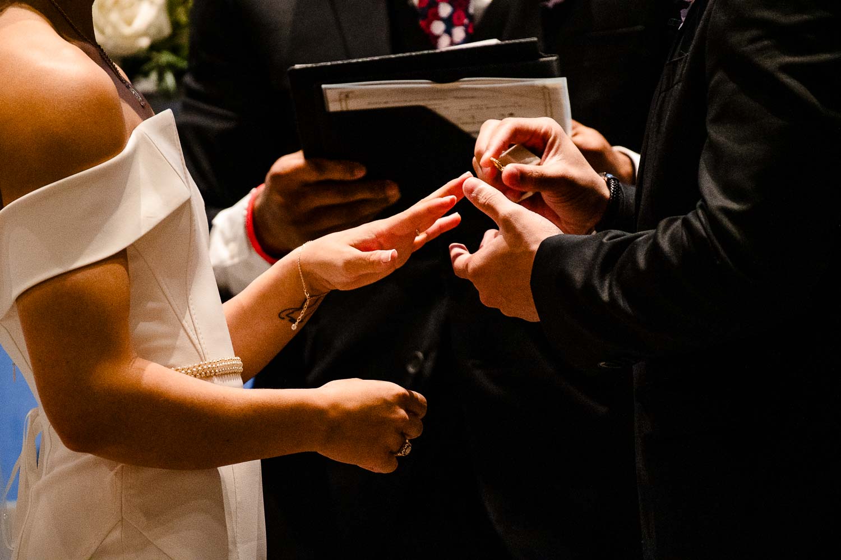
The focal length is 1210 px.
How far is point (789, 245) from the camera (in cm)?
81.3
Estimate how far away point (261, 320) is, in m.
0.993
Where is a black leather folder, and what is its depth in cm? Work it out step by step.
Location: (410, 126)
Edge pixels: (301, 141), (558, 68)
Span in pixels = √((558 - 301)² + (141 - 68)²) = 267 px
Real span ≈ 22.7 cm
Depth = focal length · real span / span in pixels = 1210 · 22.7 / 267 = 102.9 cm
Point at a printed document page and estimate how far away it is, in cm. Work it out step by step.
Location: (459, 97)
Edge pixels: (324, 94), (568, 101)
Span in pixels = √((568 - 324)² + (101 - 94)²) = 244 px
Real span ≈ 20.3 cm
Depth = focal length · real span / span in pixels = 1210 · 20.3 / 244 = 100.7 cm
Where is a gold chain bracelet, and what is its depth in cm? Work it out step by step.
Location: (304, 289)
Edge pixels: (296, 329), (304, 242)
Span in pixels = √((304 - 296)² + (329 - 242)²) = 87 px
Real span ≈ 7.3 cm
Depth = focal length · real span / span in pixels = 1210 · 7.3 / 87 = 101.5 cm
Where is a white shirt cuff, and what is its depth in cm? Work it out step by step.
Location: (234, 250)
Edge pixels: (230, 207), (237, 293)
Span in pixels = √((237 - 230)² + (293 - 207)²) = 86 px
Real span ≈ 9.0 cm
Depth = focal length · real span / span in pixels = 1210 · 9.0 / 86 = 126.6 cm
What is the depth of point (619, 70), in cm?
116.9
